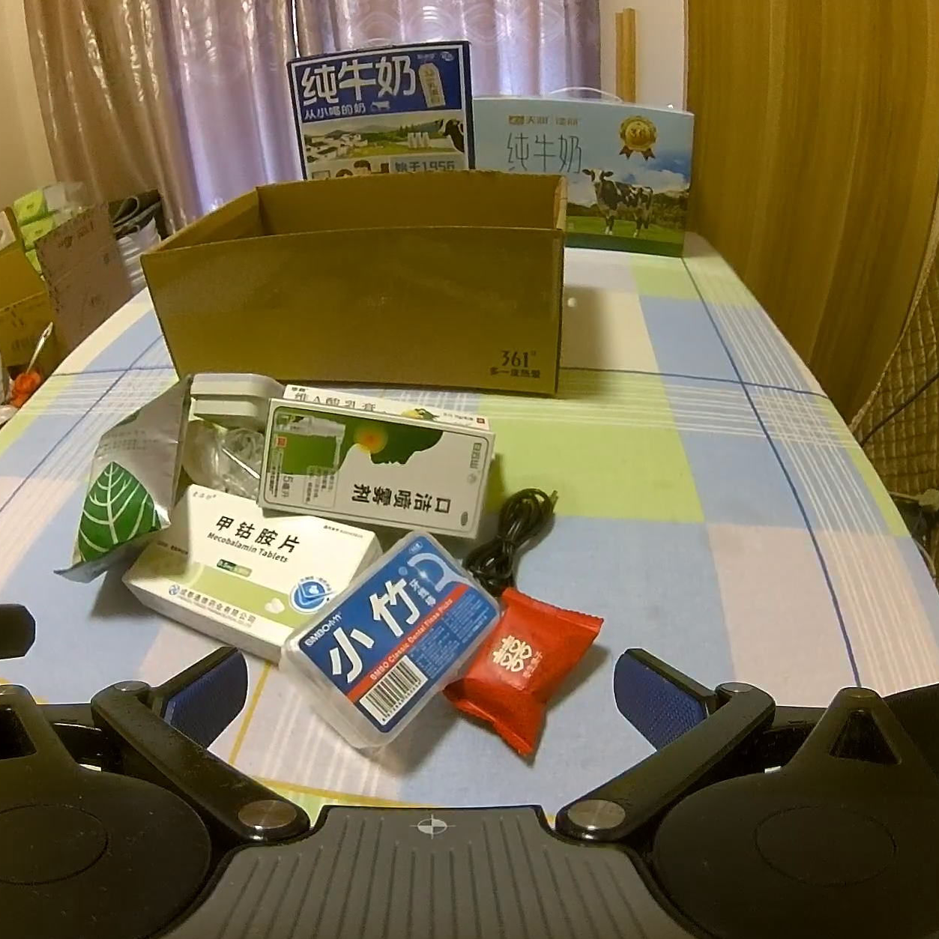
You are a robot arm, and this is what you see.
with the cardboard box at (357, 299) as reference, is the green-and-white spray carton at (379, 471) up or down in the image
Down.
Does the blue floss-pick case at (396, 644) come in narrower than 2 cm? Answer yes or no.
No.
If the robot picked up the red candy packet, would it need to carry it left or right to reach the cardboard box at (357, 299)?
Left.
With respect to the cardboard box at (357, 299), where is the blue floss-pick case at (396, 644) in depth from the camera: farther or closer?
Closer.
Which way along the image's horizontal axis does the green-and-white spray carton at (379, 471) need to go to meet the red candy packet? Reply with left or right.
Right.
